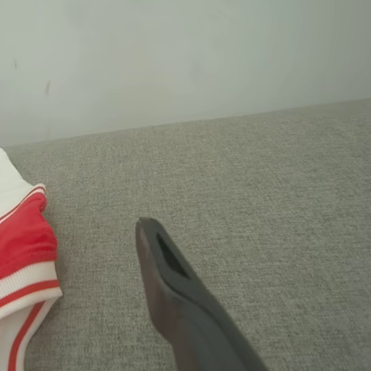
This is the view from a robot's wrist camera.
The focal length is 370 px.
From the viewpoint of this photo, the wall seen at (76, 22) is 373 mm away.
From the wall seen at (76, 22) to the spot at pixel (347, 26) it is 277 mm.
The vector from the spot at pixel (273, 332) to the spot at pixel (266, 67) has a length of 348 mm.
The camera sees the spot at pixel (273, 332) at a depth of 152 mm.
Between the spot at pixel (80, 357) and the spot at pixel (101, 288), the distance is 33 mm.
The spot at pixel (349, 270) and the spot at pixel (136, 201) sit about 106 mm from each other.
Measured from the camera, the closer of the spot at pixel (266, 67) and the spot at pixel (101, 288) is the spot at pixel (101, 288).
